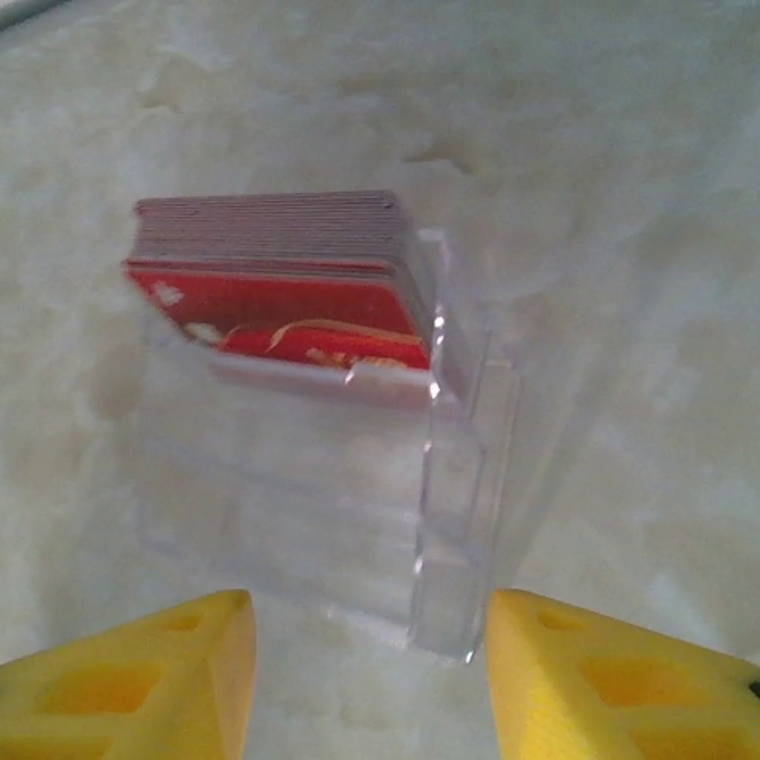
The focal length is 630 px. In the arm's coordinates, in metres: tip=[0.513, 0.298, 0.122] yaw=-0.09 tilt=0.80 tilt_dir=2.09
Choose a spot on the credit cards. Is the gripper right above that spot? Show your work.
Credit cards: pixel (274, 277)
Going straight down, the gripper lands at: (552, 561)
Gap right in the image: about -0.038 m
Gap up in the image: about 0.069 m
Image right, in the arm's axes = (cos(yaw), sin(yaw)) = (cos(-0.09), sin(-0.09)) = (0.996, -0.090)
Image up, in the arm's axes = (-sin(yaw), cos(yaw)) = (0.090, 0.996)
Move = gap right * image right + gap up * image up = -0.038 * (0.996, -0.090) + 0.069 * (0.090, 0.996) = (-0.032, 0.072) m
Goal = tip + move = (0.513, 0.298) + (-0.032, 0.072) = (0.481, 0.370) m
Length of the move = sqrt((-0.032)^2 + 0.072^2) = 0.079 m
Lined up (within 0.02 m)? 0.079 >= 0.02, so no
